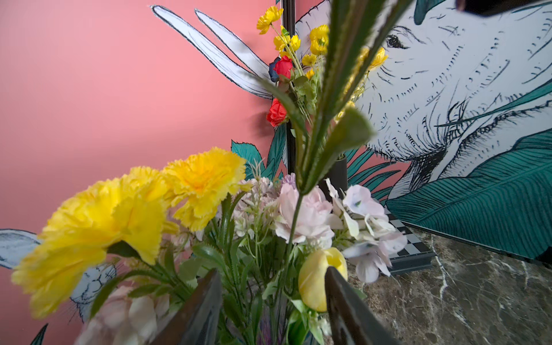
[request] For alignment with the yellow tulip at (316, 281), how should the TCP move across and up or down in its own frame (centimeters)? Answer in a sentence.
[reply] Along its own axes, the gripper should go toward the yellow tulip at (316, 281) by 3.1 cm right and 3.7 cm down.
